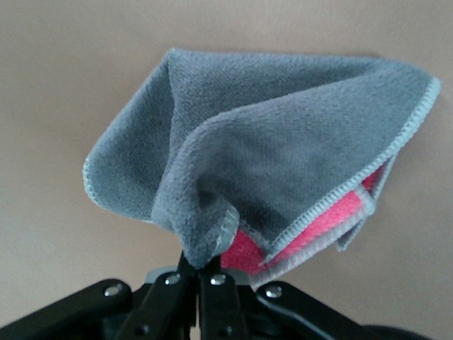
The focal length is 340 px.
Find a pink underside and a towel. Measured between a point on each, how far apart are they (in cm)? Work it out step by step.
Pink underside: at (244, 256), depth ≈ 16.4 cm
Towel: at (259, 155), depth ≈ 16.3 cm
Offset across the image ≈ 4.9 cm
Depth offset = 16.4 − 16.3 = 0.1 cm
Total distance = √(offset across the image² + depth offset²) = √(4.9² + 0.1²) = 4.9 cm
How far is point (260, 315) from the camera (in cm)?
10.6
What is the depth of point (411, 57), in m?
0.167
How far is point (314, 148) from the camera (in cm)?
16.2
